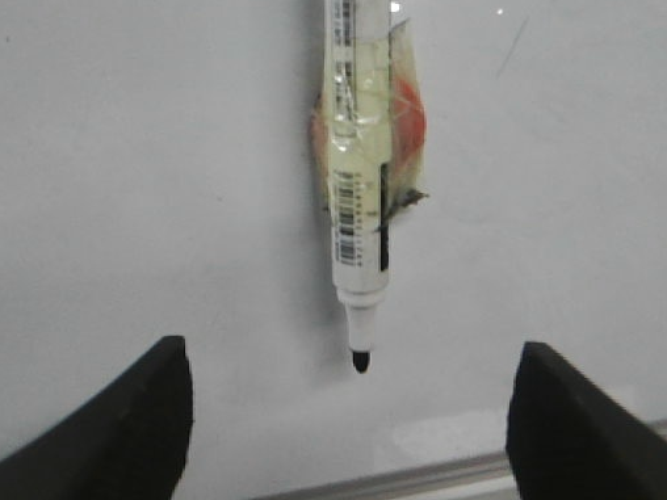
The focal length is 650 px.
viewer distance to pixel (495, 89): 17.5 cm.
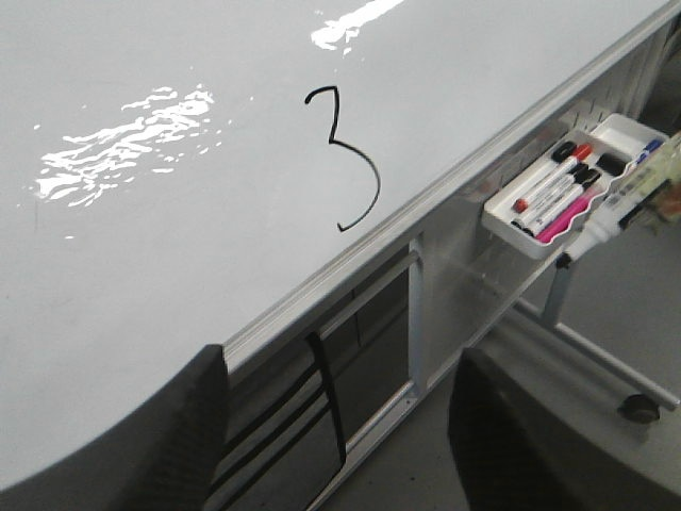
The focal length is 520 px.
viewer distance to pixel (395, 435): 112.1 cm.
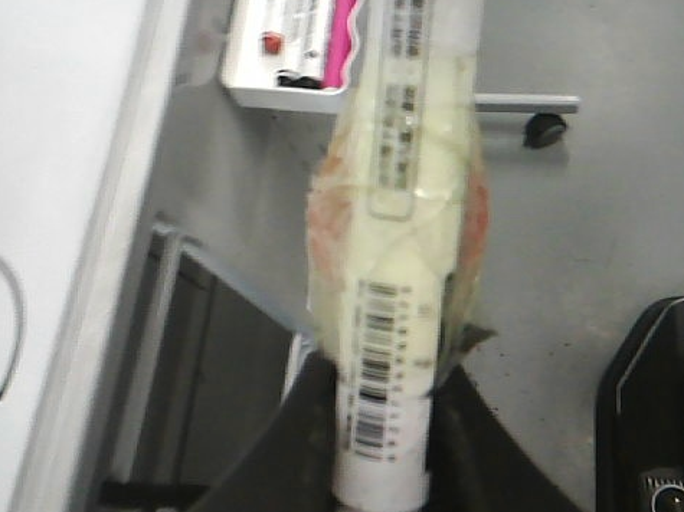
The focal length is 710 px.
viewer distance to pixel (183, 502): 42.4 cm.
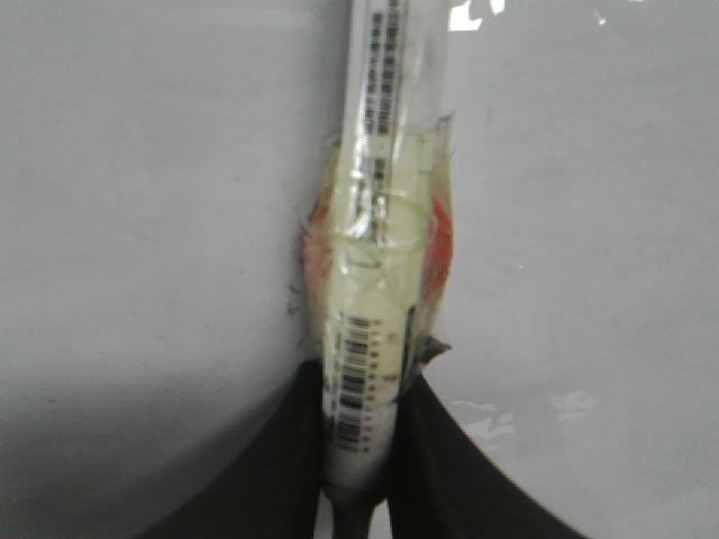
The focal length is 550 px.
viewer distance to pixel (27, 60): 9.3 cm.
